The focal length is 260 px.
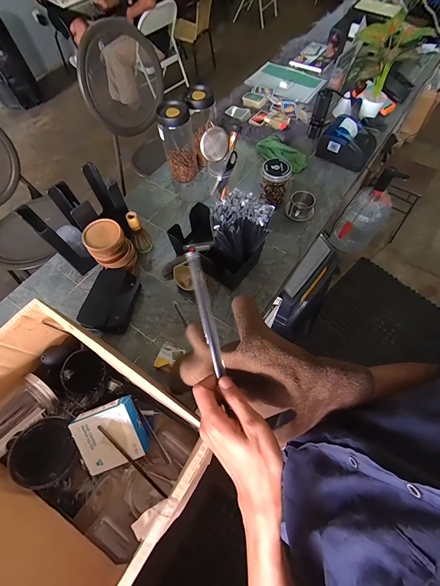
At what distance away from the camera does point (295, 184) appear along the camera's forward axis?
979mm

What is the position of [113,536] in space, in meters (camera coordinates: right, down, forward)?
(-0.188, 0.432, 0.466)

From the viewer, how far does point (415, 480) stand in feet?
0.770

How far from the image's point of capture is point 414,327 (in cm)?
176.7

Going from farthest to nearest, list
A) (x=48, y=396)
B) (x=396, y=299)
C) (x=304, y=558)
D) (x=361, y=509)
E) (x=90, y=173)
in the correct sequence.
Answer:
1. (x=396, y=299)
2. (x=90, y=173)
3. (x=48, y=396)
4. (x=304, y=558)
5. (x=361, y=509)

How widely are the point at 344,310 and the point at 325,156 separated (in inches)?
44.81

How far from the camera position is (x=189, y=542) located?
1139 millimetres

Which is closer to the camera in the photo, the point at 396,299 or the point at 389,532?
the point at 389,532

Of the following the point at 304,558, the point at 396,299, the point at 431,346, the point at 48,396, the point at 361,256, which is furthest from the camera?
the point at 361,256

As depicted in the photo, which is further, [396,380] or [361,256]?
[361,256]

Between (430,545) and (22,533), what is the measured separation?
0.517 m

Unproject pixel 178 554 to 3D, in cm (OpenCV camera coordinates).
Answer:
(-17.3, 110.4, 111.4)

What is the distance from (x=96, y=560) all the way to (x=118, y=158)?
5.408ft

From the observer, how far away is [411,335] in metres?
1.743

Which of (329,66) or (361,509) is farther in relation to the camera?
(329,66)

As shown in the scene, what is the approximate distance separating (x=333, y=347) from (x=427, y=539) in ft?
5.084

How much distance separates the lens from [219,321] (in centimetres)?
72.0

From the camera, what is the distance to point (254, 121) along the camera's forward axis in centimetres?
109.8

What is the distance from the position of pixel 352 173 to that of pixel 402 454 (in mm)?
1011

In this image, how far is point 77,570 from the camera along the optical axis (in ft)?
1.266

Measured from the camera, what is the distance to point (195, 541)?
3.755ft

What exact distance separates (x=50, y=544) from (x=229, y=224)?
636 millimetres

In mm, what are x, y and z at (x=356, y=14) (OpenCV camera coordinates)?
(600, -1227, 1158)
